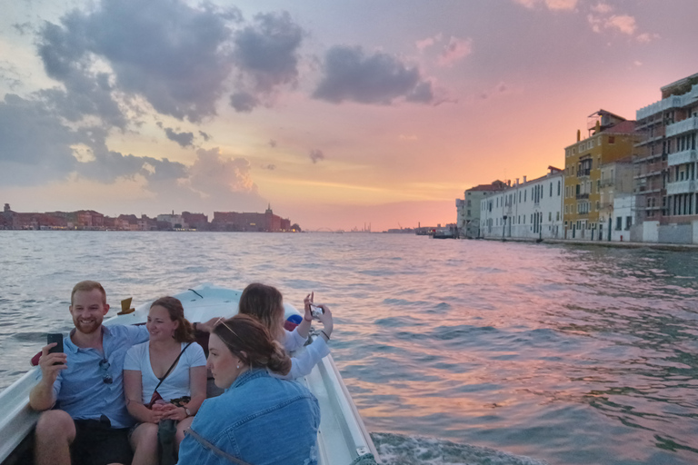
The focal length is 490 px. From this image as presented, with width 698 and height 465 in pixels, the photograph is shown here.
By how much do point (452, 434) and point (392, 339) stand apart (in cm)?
455

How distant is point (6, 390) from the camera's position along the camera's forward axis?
301 centimetres

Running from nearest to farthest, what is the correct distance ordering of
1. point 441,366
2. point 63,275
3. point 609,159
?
point 441,366, point 63,275, point 609,159

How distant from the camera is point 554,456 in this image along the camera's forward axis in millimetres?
4469

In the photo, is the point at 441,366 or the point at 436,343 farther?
the point at 436,343

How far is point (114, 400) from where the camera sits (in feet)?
10.2

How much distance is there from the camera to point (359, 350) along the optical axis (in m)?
8.50

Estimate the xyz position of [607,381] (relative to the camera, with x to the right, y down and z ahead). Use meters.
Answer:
(3.46, 2.00, 6.55)

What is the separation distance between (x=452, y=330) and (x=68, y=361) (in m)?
8.44

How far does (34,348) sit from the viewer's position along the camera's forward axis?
342 inches

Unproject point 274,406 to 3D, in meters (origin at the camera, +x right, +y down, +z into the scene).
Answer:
(-0.25, 0.58, 1.63)

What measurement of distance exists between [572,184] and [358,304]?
5190 cm

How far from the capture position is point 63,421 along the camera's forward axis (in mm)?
2809

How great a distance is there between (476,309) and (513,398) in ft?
24.6

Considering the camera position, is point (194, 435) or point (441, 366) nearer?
point (194, 435)

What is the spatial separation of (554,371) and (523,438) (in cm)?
267

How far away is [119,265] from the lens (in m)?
27.8

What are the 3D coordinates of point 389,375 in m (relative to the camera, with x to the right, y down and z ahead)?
(0.58, 2.04, 7.00)

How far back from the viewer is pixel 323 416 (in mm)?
3109

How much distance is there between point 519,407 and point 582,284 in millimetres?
14470

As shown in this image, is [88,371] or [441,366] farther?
[441,366]

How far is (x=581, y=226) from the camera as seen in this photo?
55.8 metres

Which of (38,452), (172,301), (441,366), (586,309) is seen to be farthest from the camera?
(586,309)
